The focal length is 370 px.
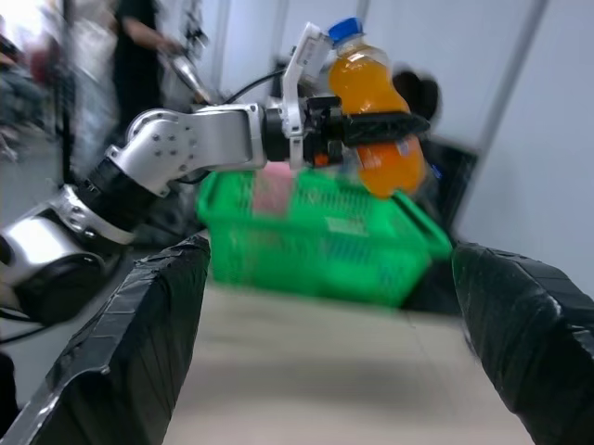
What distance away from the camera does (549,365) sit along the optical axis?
2.54 inches

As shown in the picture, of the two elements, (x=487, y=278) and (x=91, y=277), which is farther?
(x=91, y=277)

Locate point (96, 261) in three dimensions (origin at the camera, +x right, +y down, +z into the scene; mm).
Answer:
(-163, 33, 303)

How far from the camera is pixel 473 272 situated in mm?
92

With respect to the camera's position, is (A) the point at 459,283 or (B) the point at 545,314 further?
(A) the point at 459,283

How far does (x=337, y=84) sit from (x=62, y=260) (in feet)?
0.901

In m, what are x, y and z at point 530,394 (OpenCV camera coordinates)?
(0.045, 0.033, 0.070)

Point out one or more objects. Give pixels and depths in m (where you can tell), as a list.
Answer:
- green basket (320, 246)
- orange drink bottle (363, 83): 0.325 m

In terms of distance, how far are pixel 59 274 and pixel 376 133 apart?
0.283 meters

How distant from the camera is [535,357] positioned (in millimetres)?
68

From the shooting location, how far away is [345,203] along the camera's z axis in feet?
2.691

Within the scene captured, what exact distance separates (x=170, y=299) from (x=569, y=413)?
7.4 centimetres

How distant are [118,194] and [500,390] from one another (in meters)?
0.303

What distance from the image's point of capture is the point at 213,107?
0.345m

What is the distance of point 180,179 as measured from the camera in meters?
0.336

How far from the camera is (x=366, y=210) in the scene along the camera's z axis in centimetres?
82.3

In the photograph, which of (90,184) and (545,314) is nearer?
(545,314)

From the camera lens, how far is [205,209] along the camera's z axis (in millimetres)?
565
